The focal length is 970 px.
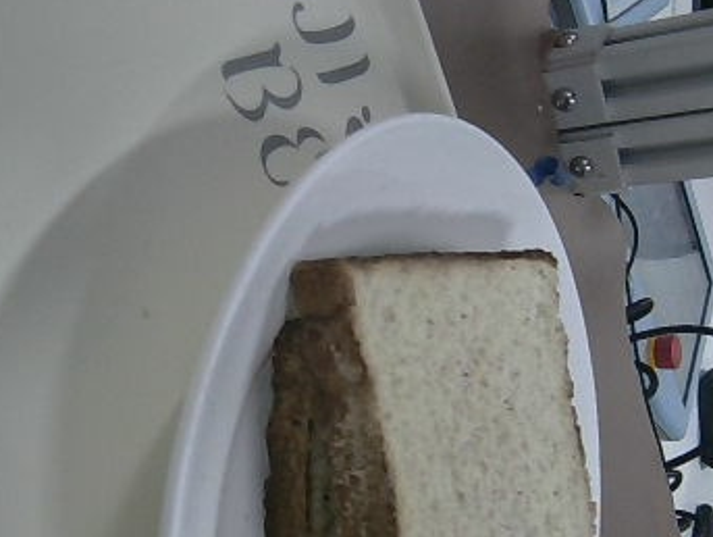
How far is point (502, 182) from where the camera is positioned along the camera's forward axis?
0.288 meters

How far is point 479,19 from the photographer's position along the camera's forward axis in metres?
0.368

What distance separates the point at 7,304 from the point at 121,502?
50 mm

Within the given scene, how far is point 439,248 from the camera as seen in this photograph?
0.910 feet

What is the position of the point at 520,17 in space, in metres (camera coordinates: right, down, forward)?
(0.066, -0.100, 0.402)

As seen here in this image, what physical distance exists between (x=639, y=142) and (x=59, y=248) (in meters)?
0.303

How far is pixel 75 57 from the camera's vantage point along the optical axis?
19.8cm

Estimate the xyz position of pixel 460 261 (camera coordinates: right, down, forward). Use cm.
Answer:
(2.5, -0.2, 23.7)

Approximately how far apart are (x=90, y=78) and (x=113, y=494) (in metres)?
0.086

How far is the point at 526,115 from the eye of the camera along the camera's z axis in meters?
0.403

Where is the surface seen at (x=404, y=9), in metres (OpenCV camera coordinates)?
(0.014, -0.078, 0.301)

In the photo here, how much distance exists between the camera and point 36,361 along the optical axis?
0.184 m

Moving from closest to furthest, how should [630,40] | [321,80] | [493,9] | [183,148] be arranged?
[183,148], [321,80], [493,9], [630,40]

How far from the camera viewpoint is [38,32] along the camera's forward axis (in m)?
0.191

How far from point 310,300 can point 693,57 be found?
0.260m

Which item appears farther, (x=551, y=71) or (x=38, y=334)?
(x=551, y=71)

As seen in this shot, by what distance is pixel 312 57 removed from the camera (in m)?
0.270

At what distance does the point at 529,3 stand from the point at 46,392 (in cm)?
29.3

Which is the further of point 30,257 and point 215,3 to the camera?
point 215,3

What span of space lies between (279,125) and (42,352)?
9.7 centimetres

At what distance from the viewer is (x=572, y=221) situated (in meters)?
0.441

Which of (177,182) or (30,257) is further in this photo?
(177,182)

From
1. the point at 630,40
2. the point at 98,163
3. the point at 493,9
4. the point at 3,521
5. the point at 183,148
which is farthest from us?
the point at 630,40
